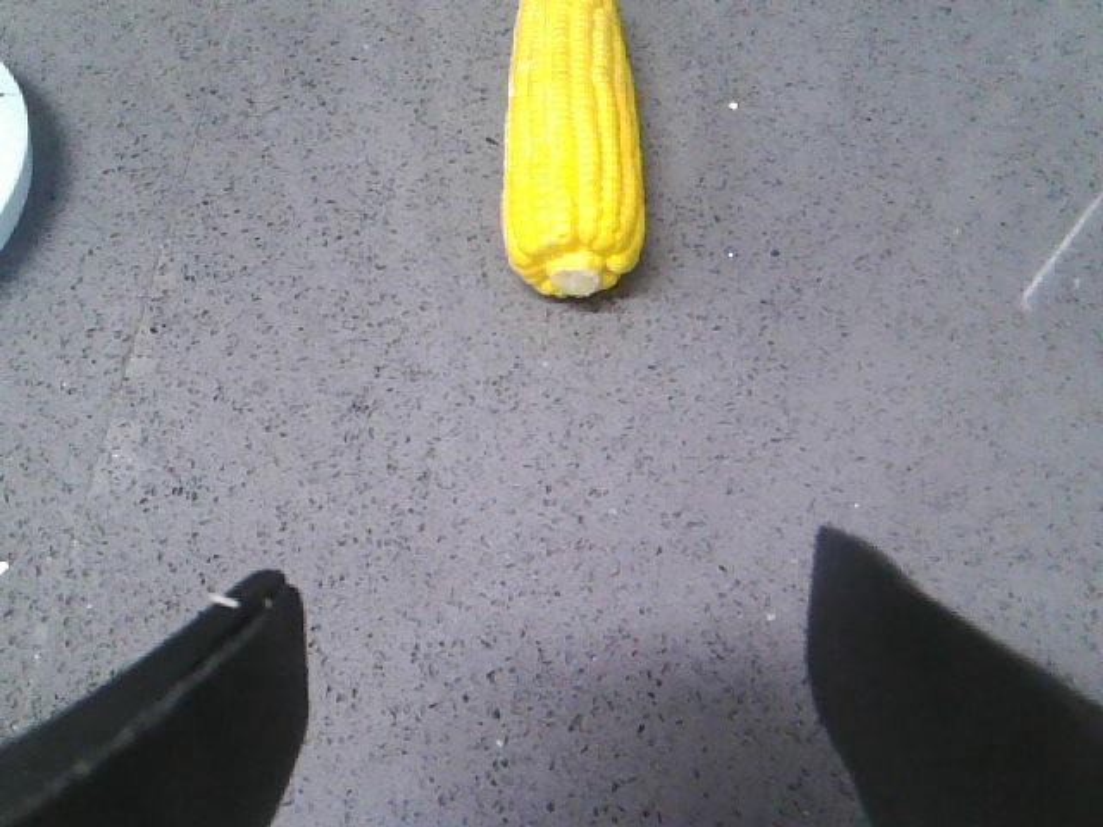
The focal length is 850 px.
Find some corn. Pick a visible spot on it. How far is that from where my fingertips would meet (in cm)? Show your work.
Where the fingertips would meet: pixel (567, 626), depth ≈ 11.7 cm
Corn: pixel (573, 197), depth ≈ 29.2 cm
Forward = object depth - fingertip depth = 29.2 - 11.7 = 17.5 cm
Right of the fingertips ≈ 0.6 cm
Down from the fingertips ≈ -9.9 cm
Straight-line distance = √(forward² + right² + down²) = √(17.5² + 0.6² + (-9.9)²) = 20.1 cm
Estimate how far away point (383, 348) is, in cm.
31.0
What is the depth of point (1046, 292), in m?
0.329
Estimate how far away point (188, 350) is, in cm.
30.8
